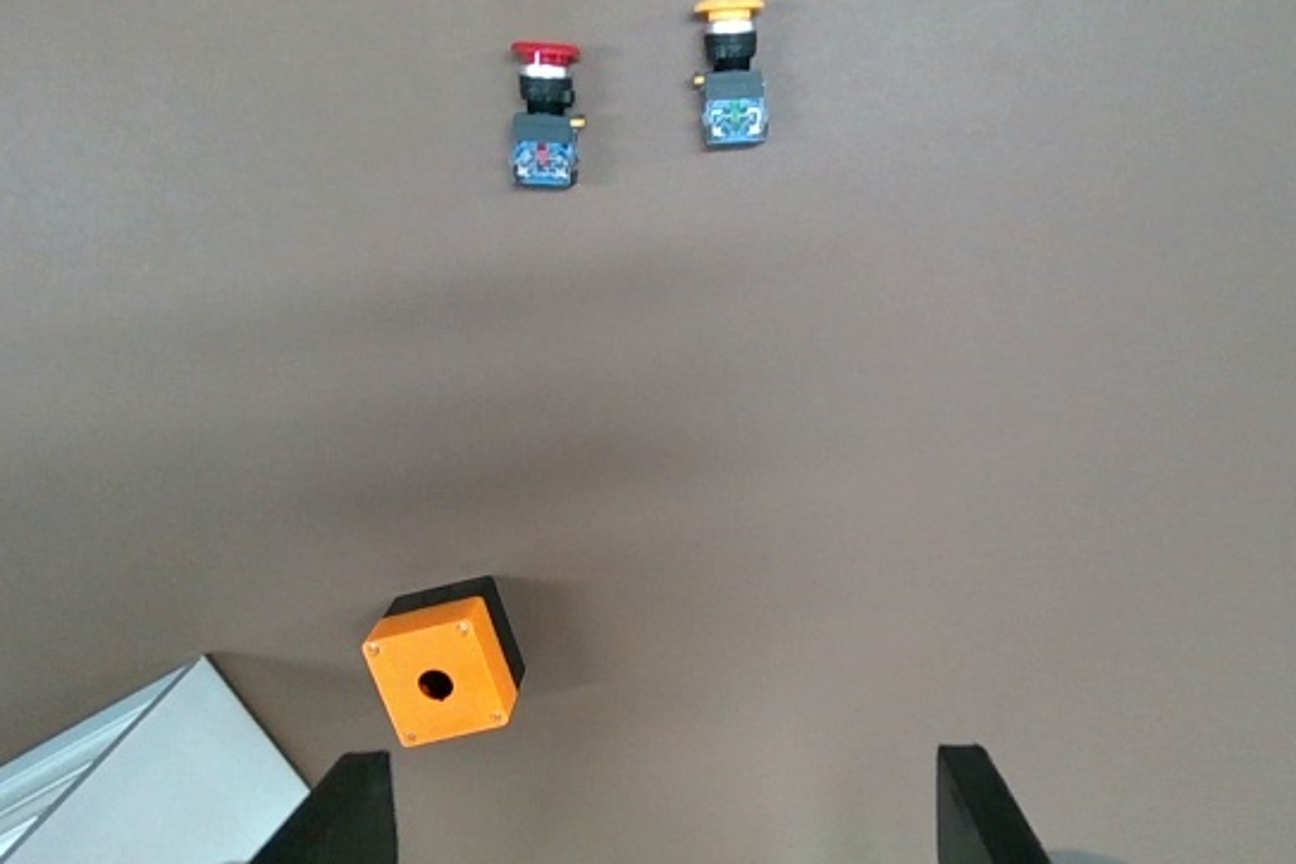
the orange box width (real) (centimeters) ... 8.7
